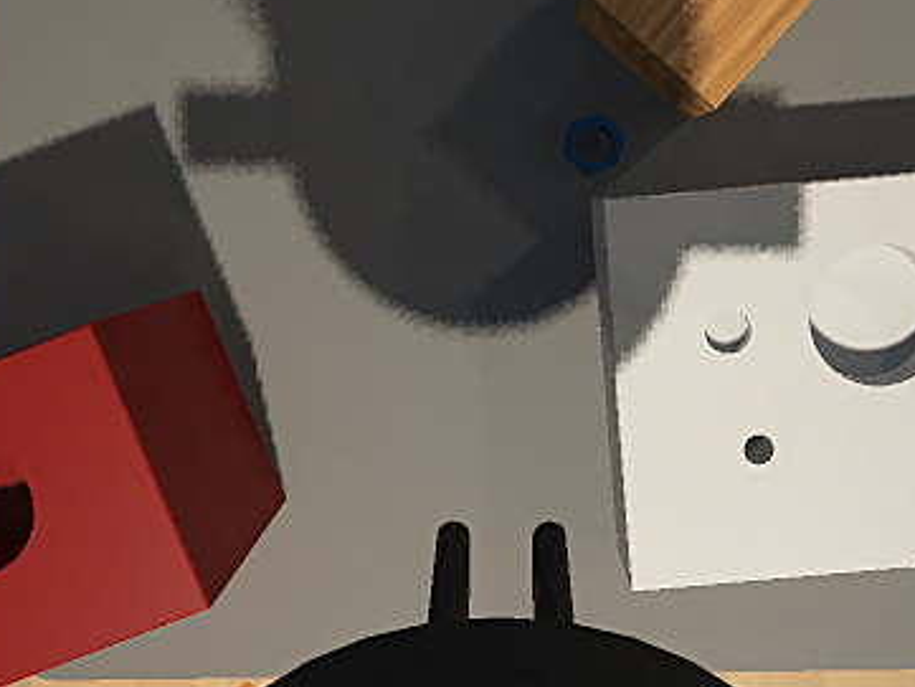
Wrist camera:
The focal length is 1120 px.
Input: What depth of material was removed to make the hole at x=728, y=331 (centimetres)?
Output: approx. 0.4 centimetres
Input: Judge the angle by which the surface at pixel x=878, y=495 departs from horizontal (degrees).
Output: approx. 0°
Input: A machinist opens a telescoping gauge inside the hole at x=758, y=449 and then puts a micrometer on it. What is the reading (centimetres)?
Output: approx. 0.7 centimetres
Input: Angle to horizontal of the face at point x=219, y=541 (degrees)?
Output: approx. 90°
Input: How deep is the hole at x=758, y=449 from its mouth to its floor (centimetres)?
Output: approx. 1.3 centimetres
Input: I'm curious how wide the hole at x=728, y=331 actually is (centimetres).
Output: approx. 1.0 centimetres
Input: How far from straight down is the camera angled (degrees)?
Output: approx. 8°
